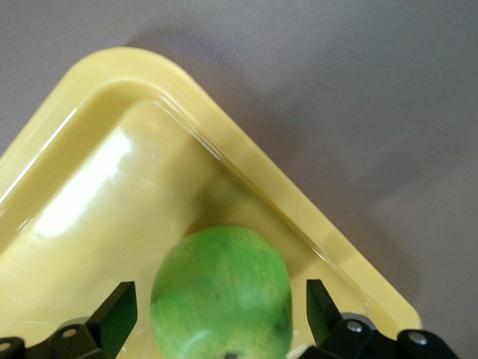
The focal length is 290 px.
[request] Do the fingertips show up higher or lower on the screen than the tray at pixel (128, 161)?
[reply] lower
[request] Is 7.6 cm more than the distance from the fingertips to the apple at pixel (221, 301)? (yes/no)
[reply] yes
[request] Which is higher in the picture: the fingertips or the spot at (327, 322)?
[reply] the fingertips
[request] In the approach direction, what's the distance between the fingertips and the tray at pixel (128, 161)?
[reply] about 0.006 m
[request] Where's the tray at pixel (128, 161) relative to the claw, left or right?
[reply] left
